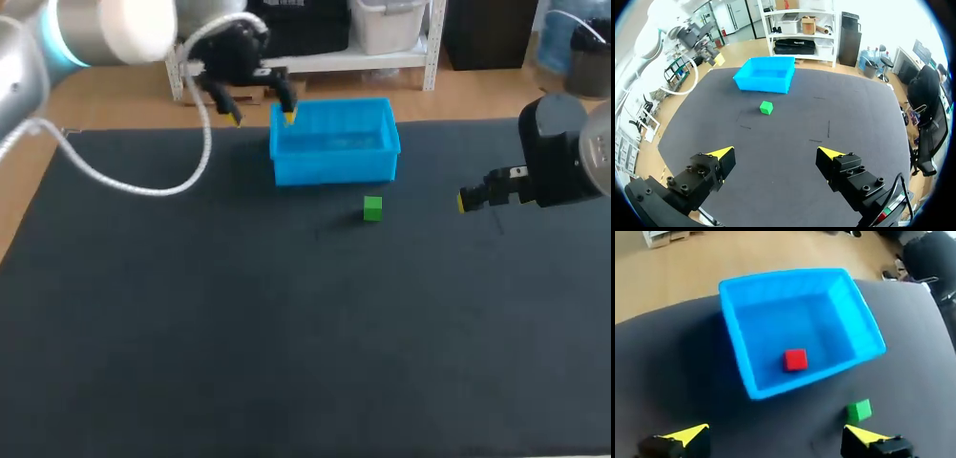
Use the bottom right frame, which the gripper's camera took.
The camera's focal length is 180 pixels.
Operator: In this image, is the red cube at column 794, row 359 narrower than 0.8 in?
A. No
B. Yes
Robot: A. No
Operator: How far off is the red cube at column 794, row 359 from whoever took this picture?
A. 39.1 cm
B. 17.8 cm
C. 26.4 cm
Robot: C. 26.4 cm
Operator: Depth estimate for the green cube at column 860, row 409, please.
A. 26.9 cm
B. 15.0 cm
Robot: A. 26.9 cm
